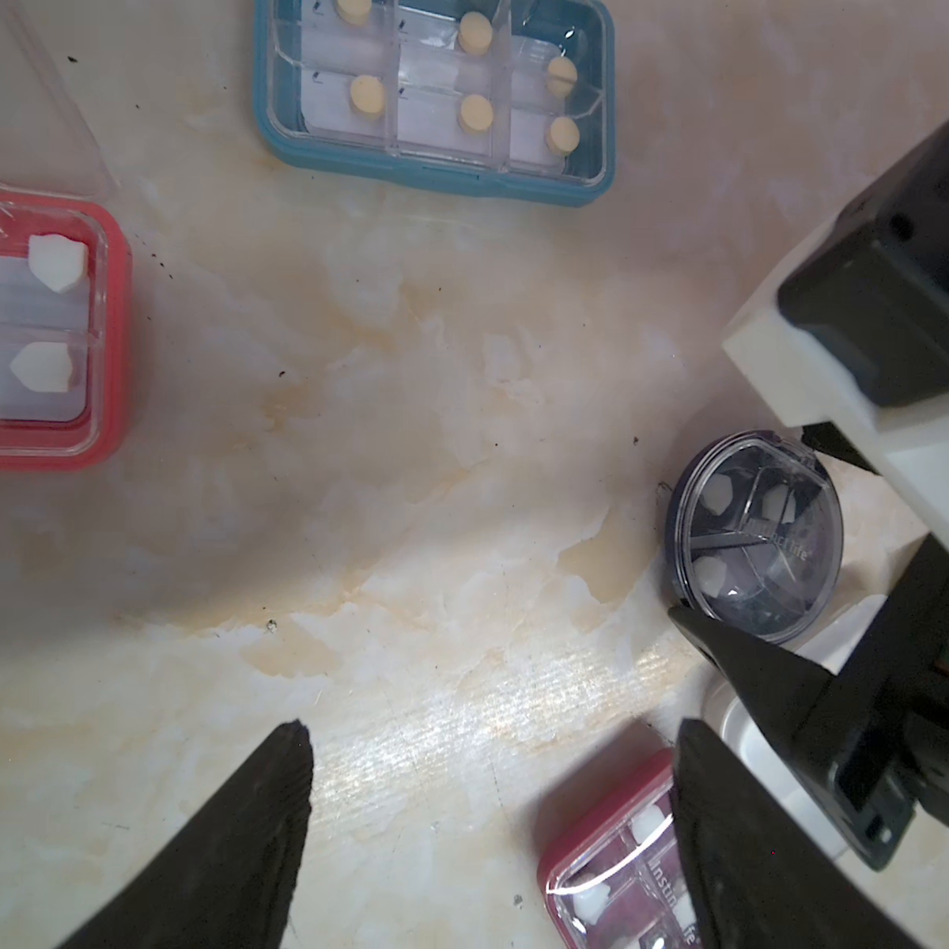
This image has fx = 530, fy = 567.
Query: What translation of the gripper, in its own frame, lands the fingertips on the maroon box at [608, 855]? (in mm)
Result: Move 42 mm right, 101 mm down and 40 mm forward.
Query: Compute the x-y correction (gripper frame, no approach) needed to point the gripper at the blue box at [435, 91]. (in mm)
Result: The sideways and vertical offset from the gripper's axis to the blue box at [435, 91] is 15 mm left and 112 mm up.
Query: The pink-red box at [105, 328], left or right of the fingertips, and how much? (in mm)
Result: Close to 98 mm left.
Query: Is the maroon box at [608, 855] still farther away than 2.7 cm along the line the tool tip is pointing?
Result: Yes
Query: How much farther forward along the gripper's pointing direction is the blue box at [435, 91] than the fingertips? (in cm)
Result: The blue box at [435, 91] is 15.0 cm ahead.
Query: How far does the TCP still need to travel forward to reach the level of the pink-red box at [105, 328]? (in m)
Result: Roughly 0.076 m.
